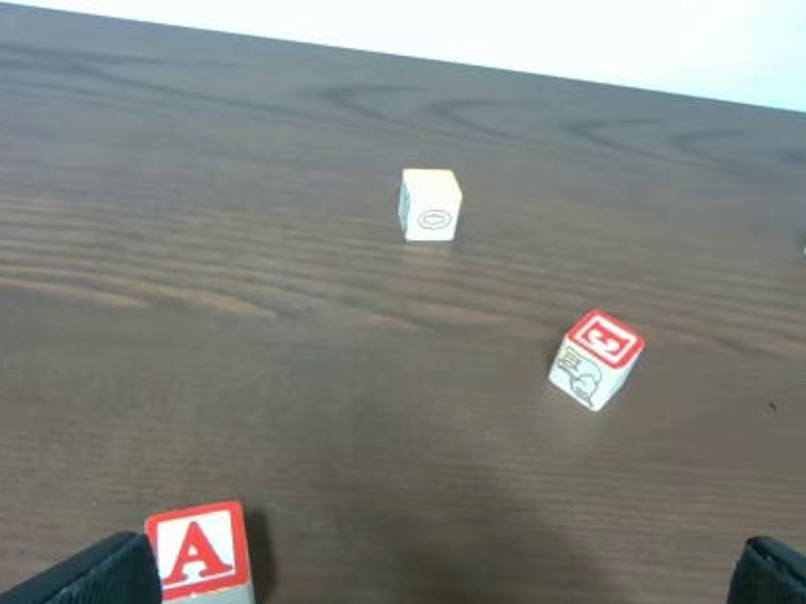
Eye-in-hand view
1. Give your best guess for how wide the block at pixel (603, 345) is. Use cm. Digits only.
3.3
